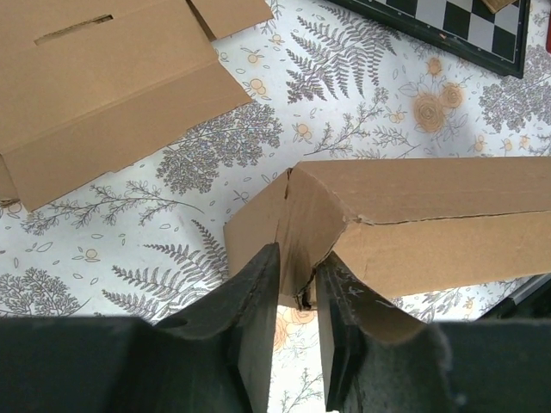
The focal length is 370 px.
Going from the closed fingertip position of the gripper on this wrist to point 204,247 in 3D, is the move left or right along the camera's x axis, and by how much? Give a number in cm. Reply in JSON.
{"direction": "left", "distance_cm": 6.9}

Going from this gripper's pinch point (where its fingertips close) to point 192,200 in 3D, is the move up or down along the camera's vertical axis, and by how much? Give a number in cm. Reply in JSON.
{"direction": "up", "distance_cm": 2.5}

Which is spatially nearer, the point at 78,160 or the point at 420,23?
the point at 78,160

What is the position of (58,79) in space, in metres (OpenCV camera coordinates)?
(-0.163, -0.095, 0.289)

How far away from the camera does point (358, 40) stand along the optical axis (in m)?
0.381

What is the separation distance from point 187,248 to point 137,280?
1.81 inches

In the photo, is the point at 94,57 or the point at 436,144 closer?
the point at 94,57

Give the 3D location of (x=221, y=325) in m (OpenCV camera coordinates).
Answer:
(-0.010, 0.023, 0.073)

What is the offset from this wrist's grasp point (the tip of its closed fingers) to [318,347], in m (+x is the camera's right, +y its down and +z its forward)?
(0.033, 0.112, 0.196)

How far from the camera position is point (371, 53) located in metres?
0.384

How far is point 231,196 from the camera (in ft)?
1.092

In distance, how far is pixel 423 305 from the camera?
0.380m

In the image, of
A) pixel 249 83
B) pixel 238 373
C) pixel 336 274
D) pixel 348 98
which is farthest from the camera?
pixel 348 98

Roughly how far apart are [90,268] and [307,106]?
0.236 meters

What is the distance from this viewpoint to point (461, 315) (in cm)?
39.3

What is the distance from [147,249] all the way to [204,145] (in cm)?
10.0

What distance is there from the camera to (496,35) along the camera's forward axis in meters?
0.410

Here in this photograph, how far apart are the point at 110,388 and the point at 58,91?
0.314 m

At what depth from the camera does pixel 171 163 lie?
321 millimetres

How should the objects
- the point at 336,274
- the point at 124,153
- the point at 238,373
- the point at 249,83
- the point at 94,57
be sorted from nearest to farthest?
the point at 238,373 → the point at 336,274 → the point at 124,153 → the point at 94,57 → the point at 249,83

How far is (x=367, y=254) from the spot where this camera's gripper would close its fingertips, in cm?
4.7

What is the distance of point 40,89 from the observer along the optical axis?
0.938 feet

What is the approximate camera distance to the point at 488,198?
6.14 inches

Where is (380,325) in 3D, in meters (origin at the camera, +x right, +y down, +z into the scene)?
(0.021, 0.023, 0.071)

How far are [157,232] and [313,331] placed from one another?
16.7 cm

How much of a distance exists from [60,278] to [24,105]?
13.0 cm

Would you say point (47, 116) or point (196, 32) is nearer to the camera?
point (47, 116)
